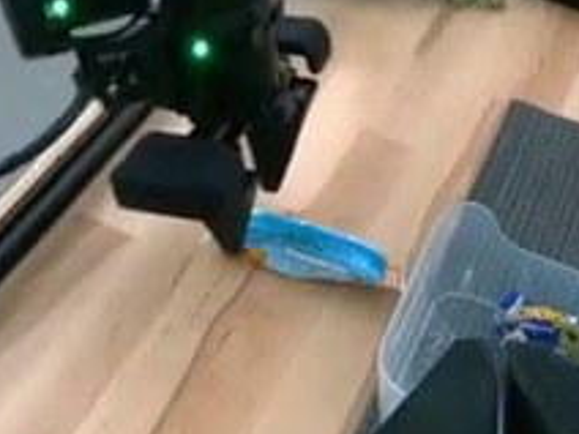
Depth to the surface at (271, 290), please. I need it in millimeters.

576

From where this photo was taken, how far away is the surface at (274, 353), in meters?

0.549

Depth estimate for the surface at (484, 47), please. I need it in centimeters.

72.7

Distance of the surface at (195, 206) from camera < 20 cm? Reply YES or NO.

NO

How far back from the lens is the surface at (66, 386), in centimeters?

53.3

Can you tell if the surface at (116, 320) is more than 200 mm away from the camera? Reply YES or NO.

YES

